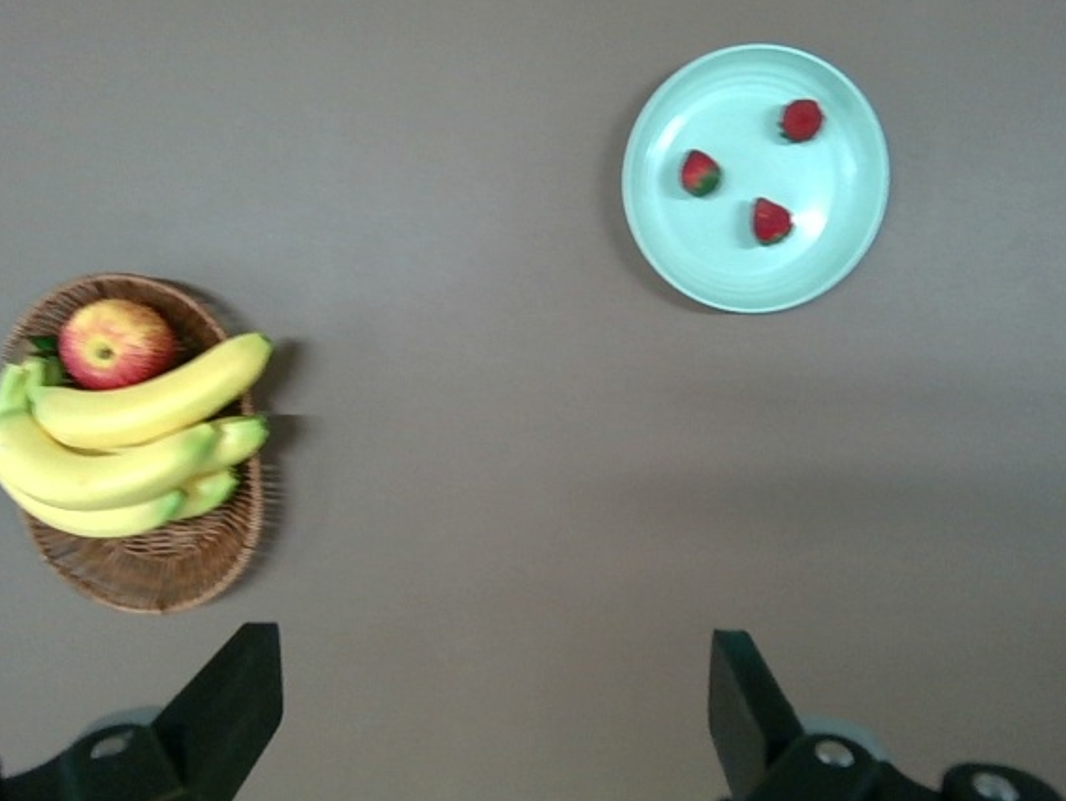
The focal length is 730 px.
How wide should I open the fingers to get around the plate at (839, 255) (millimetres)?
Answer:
Best guess: 201 millimetres.
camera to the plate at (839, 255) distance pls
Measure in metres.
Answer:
Roughly 0.563 metres.
